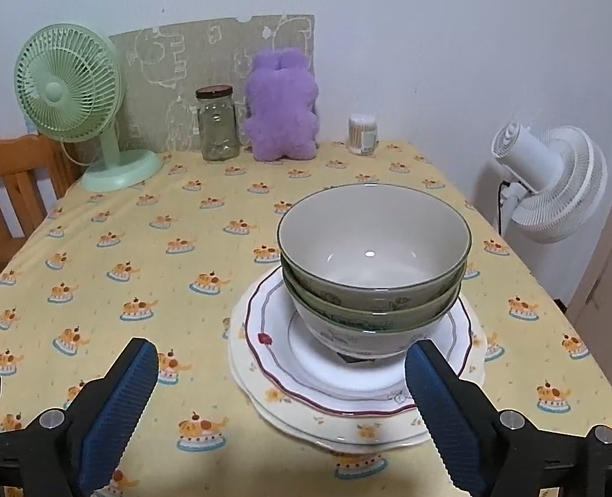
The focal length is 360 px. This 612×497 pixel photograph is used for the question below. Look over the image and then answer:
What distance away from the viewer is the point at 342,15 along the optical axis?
2.043 feet

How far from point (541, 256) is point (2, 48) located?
167.0 cm

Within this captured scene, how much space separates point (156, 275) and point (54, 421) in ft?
1.141

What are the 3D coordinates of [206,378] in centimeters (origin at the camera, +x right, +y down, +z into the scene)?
(-8.1, 10.9, 28.2)

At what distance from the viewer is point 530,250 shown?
1052 mm

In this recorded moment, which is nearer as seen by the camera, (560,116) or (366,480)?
(366,480)

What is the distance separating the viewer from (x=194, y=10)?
582mm

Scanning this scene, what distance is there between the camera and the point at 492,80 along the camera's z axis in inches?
28.38

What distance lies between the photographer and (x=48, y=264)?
0.402 m

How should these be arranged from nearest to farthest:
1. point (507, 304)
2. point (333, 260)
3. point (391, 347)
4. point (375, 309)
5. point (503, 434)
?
point (503, 434) < point (375, 309) < point (391, 347) < point (333, 260) < point (507, 304)

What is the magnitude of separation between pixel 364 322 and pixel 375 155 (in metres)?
0.553

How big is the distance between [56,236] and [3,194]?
1.628ft

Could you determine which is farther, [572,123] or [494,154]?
[572,123]

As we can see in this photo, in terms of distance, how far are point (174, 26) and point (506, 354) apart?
0.761m

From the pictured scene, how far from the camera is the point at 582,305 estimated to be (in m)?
1.080

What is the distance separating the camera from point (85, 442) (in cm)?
6.1

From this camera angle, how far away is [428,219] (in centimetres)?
25.7

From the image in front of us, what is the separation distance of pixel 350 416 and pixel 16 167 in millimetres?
901

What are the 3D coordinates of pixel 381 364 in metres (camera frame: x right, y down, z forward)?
(0.059, 0.088, 0.266)

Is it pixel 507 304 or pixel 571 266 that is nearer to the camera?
pixel 507 304

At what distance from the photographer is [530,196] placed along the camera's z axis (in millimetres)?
706

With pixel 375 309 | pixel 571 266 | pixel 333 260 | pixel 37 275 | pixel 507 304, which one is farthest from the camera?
pixel 571 266

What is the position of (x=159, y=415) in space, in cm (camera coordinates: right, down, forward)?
(-11.3, 13.2, 24.9)
